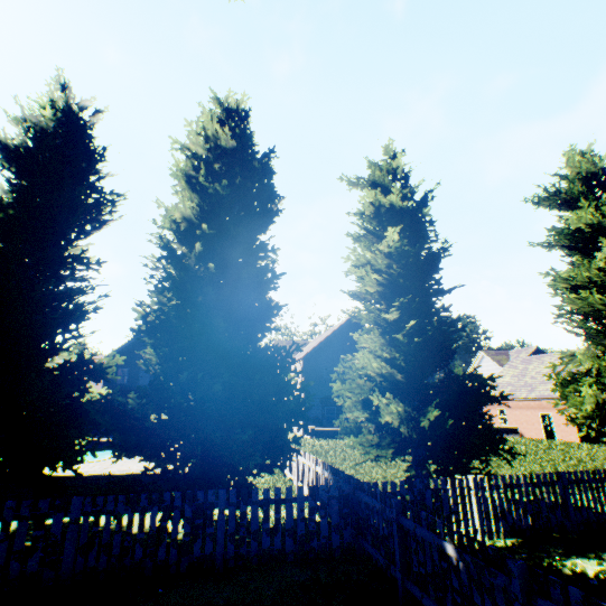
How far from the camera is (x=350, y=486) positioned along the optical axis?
7.89 meters

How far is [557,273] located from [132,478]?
16.8 metres

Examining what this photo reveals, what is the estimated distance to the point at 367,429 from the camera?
1172cm

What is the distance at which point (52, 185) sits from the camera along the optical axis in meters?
9.33

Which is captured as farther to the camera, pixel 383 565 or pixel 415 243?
pixel 415 243

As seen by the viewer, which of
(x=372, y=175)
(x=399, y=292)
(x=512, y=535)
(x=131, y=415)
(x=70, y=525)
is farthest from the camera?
(x=372, y=175)

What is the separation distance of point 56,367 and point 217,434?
456cm

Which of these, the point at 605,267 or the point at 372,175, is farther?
the point at 605,267

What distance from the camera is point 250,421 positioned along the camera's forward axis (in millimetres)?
7740

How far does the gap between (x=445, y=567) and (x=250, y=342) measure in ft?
19.4

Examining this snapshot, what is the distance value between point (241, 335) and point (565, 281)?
14.0m

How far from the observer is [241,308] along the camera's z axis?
8.68 meters

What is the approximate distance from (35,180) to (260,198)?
5.73 meters

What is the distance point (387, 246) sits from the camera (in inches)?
490

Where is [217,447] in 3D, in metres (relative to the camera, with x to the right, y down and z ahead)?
(-1.75, 2.93, 7.40)

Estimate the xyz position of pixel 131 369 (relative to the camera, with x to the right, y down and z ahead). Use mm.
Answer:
(-16689, 6347, 34307)

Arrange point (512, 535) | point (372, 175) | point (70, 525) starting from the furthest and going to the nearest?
1. point (372, 175)
2. point (512, 535)
3. point (70, 525)

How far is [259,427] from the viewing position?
8.00 meters

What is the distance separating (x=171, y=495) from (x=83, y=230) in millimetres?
7951

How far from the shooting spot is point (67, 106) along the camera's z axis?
995cm

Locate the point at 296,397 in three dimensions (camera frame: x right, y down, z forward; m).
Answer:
(-0.20, 2.48, 9.69)

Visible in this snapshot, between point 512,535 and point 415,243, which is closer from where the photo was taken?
point 512,535

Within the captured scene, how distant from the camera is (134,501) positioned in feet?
21.0
